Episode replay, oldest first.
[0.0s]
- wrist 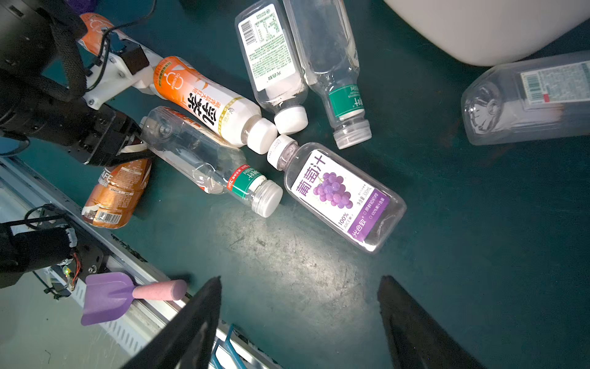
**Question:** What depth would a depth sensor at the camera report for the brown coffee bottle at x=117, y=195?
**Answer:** 299 mm

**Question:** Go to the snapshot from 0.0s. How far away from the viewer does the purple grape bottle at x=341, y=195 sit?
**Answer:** 220 mm

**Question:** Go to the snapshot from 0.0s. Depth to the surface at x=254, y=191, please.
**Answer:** 240 mm

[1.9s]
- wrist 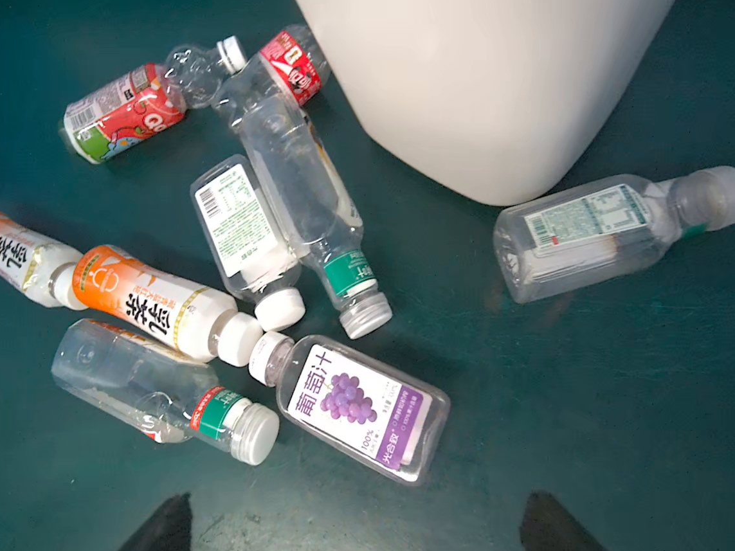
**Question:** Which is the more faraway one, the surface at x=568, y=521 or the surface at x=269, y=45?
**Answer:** The surface at x=269, y=45

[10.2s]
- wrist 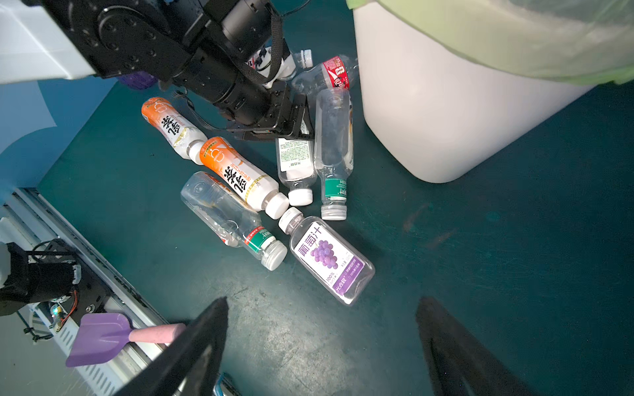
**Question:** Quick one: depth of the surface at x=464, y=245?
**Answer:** 328 mm

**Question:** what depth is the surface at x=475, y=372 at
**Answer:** 61 mm

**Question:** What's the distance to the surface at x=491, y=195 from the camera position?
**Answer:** 340 mm

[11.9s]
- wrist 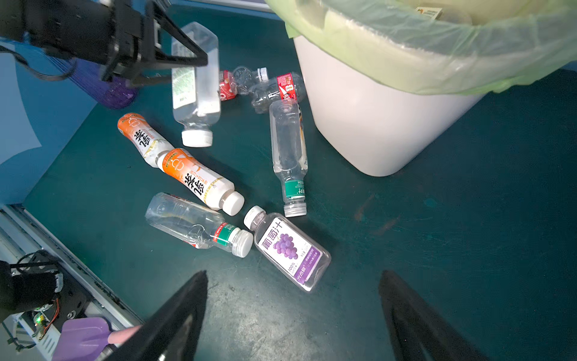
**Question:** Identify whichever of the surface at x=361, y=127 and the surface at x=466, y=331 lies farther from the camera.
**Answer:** The surface at x=466, y=331

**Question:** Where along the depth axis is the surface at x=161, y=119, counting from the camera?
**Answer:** 533 mm

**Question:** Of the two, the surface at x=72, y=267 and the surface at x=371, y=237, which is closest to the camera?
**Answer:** The surface at x=371, y=237

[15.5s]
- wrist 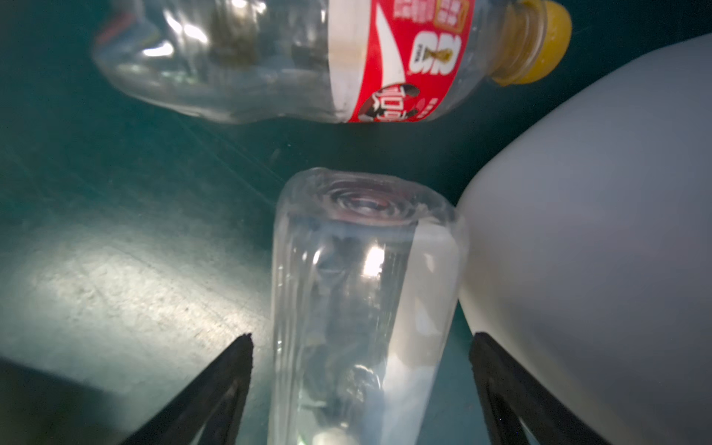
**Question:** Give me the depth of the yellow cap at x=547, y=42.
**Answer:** 93 mm

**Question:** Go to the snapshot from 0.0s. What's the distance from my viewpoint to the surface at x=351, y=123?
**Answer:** 222 mm

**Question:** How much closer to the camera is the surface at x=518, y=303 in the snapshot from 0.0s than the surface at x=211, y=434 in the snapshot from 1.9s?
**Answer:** 125 mm

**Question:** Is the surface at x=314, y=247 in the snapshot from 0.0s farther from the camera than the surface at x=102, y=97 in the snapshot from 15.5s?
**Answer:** Yes

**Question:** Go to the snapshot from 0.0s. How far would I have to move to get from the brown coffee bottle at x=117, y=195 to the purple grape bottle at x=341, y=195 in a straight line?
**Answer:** 318 mm

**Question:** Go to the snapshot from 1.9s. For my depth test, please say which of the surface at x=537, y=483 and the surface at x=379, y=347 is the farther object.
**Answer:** The surface at x=379, y=347

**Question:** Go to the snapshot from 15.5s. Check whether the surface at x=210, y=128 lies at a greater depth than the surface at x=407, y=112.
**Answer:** Yes

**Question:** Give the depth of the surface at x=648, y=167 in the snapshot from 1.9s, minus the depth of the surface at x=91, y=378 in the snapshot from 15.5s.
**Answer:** 233 mm

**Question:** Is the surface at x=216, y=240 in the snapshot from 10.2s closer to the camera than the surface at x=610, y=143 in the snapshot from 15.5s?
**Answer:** No

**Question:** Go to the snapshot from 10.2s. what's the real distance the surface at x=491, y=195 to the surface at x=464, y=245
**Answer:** 85 mm

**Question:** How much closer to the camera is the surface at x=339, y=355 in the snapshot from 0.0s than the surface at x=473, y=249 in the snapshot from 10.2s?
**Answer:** 75 mm

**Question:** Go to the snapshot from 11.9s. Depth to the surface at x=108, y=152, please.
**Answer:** 532 mm

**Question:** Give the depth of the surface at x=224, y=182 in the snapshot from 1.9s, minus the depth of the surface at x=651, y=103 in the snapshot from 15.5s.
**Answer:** 302 mm

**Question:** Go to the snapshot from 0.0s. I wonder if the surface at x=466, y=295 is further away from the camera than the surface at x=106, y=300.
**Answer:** No

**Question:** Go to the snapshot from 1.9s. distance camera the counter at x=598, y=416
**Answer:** 315 mm

